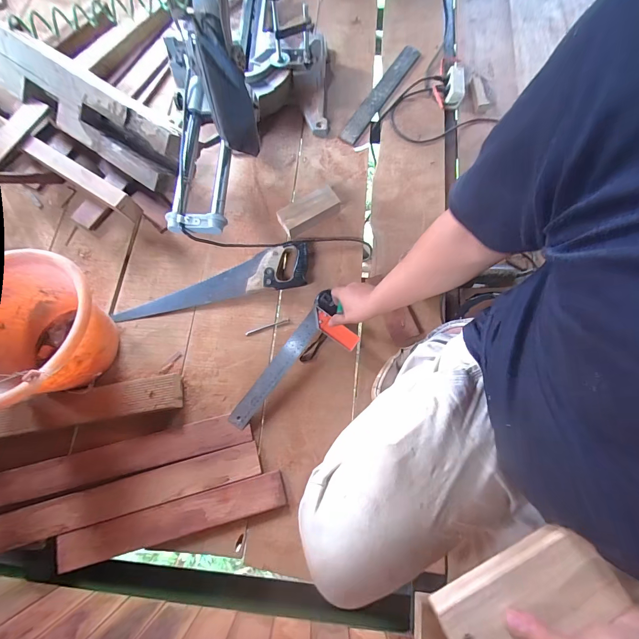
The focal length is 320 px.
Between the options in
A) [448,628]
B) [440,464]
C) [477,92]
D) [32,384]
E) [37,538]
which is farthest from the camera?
[477,92]

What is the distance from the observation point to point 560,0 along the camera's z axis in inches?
42.90

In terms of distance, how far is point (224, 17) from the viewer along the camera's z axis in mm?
633

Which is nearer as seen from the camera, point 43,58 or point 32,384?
point 32,384

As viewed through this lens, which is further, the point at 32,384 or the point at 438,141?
the point at 438,141

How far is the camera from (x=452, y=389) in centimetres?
36.6

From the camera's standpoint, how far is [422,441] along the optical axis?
1.177ft

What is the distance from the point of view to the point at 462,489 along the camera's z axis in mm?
349

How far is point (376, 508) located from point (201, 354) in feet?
1.70

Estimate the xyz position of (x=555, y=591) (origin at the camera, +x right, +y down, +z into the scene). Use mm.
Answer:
(203, 233, 277)

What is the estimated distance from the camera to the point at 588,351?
0.19 metres

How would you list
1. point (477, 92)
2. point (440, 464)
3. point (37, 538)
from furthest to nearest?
point (477, 92), point (37, 538), point (440, 464)

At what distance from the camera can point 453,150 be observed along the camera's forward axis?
919 mm

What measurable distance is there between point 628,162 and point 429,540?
0.37 metres

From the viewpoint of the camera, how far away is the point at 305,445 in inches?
26.67

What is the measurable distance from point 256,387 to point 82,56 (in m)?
1.20

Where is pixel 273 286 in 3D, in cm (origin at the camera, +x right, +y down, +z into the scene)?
(-10.8, -7.6, 75.3)

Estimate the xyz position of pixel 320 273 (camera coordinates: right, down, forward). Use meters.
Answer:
(0.002, -0.111, 0.781)

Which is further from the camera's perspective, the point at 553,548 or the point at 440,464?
the point at 440,464

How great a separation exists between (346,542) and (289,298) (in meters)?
0.51

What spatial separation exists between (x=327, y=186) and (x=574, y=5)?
112.8cm

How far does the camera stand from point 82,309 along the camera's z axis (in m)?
0.56

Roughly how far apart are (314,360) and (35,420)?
0.58 meters
